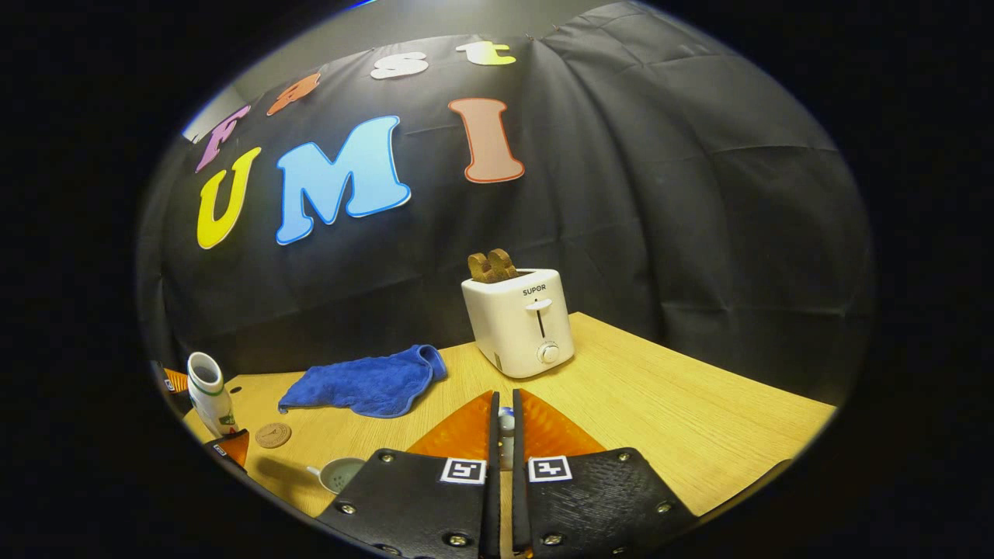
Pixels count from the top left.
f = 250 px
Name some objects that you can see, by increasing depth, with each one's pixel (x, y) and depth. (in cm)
1. white toaster: [521, 324], 32.2 cm
2. blue cloth: [387, 387], 34.7 cm
3. blue letter M: [365, 157], 45.3 cm

